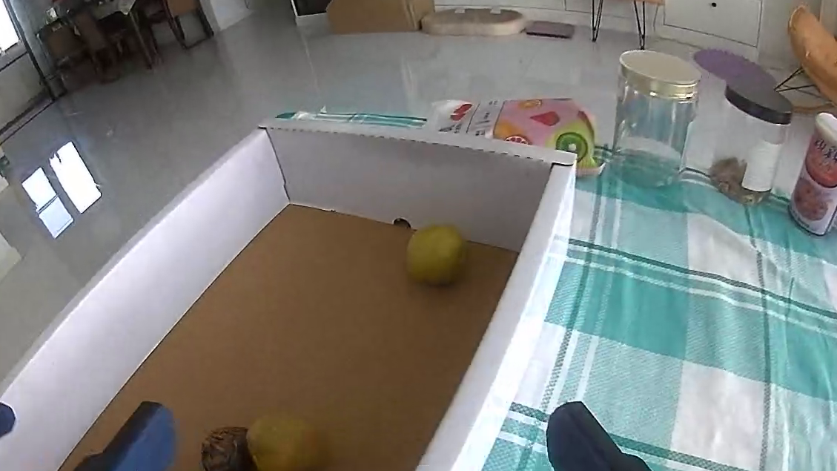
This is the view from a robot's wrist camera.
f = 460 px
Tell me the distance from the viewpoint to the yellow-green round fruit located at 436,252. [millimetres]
348 mm
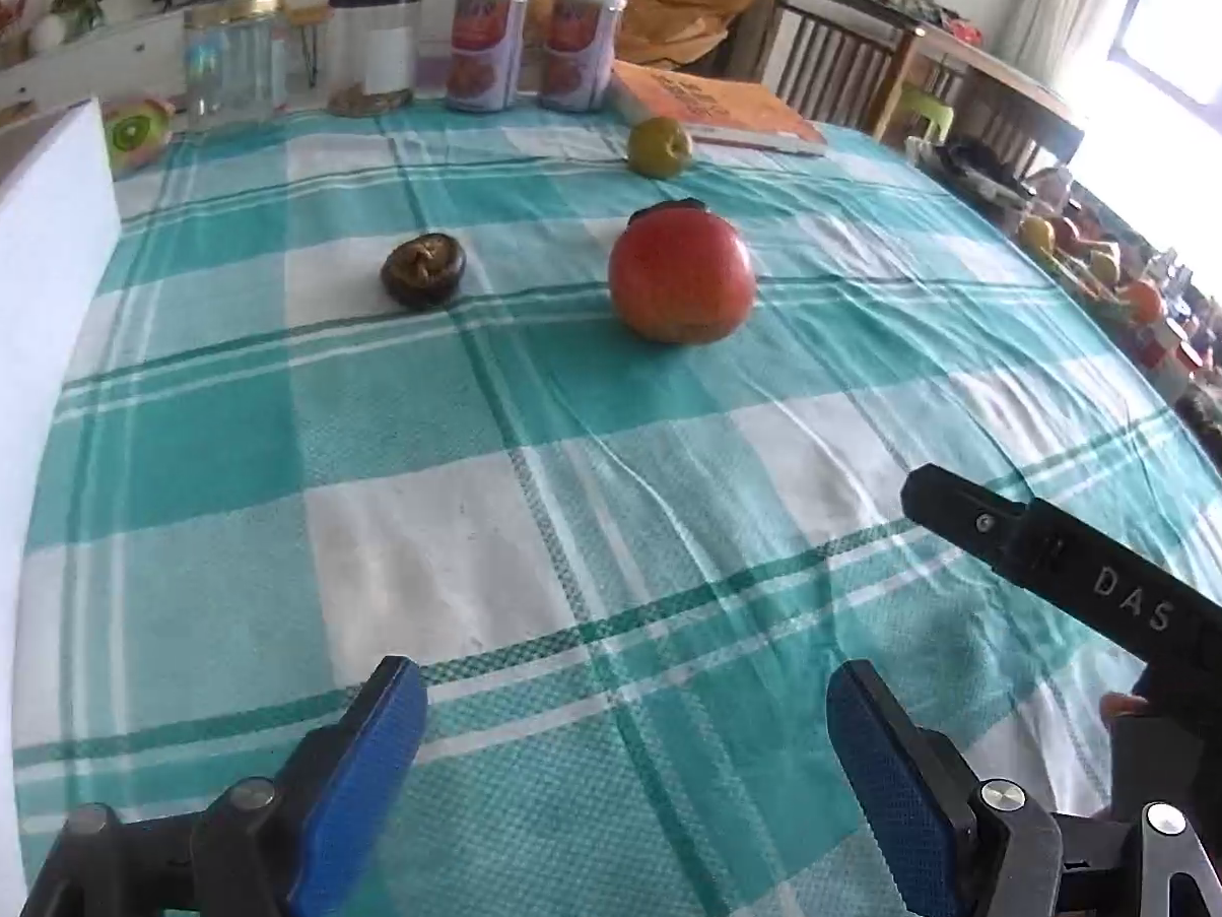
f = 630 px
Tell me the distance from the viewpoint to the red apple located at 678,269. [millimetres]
252 mm
